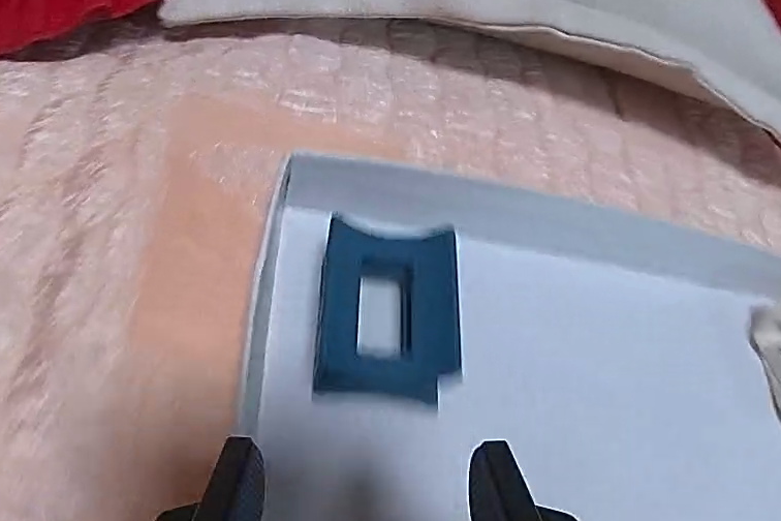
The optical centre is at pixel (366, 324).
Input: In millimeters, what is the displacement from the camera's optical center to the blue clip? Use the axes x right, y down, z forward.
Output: (21, -16, 230)
